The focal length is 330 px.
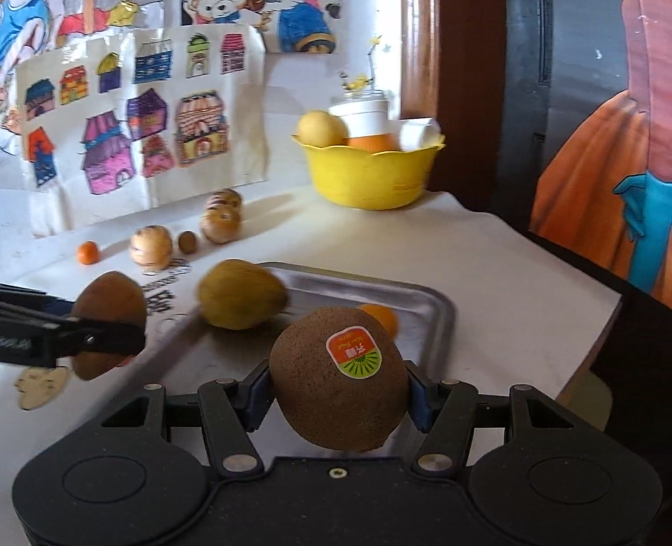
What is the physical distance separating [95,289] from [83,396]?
0.102 meters

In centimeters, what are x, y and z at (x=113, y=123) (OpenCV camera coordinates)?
(-29.1, -20.1, 33.3)

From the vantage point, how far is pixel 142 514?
0.117 feet

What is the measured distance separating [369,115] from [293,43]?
18.7 cm

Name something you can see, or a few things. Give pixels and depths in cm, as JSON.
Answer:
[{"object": "brown kiwi", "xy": [338, 379], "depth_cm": 10.3}]

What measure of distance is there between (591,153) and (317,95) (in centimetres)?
49.6

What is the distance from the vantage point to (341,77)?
18.41 inches

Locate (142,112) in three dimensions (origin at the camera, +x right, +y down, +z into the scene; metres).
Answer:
(-0.254, -0.214, 0.348)

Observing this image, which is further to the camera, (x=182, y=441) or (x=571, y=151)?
(x=571, y=151)

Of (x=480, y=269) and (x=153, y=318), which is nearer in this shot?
(x=153, y=318)

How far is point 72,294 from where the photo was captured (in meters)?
0.297

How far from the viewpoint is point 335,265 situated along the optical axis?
0.339 m

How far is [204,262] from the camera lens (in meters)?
0.350

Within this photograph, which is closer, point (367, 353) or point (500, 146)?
point (367, 353)

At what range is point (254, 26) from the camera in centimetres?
37.6

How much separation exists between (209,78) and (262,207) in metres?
0.210

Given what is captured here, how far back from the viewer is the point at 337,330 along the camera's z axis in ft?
0.373

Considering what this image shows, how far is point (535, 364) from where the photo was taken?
0.216 metres
